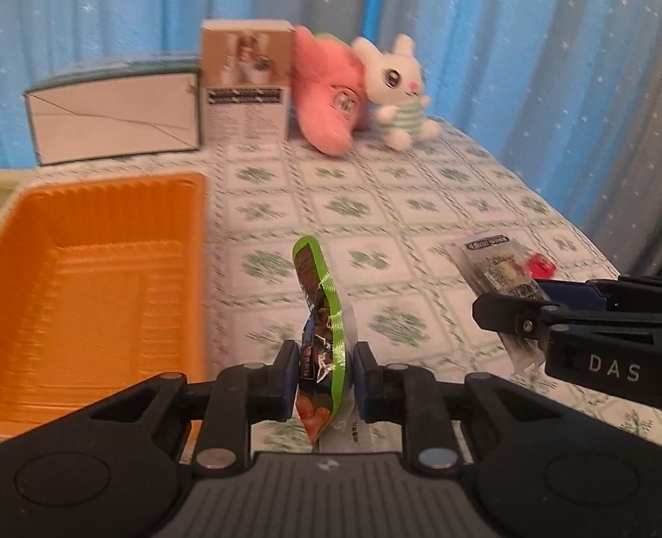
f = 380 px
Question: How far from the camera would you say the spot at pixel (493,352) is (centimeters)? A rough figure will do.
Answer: From where the picture was taken, the spot at pixel (493,352) is about 31 centimeters away.

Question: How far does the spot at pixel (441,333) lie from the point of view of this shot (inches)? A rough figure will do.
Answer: Along the camera's viewing axis, the spot at pixel (441,333) is 13 inches out.

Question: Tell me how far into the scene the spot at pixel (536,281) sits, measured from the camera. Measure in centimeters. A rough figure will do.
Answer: In camera coordinates, the spot at pixel (536,281) has a depth of 20 centimeters.

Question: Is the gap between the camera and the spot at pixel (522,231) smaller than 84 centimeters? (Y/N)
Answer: Y

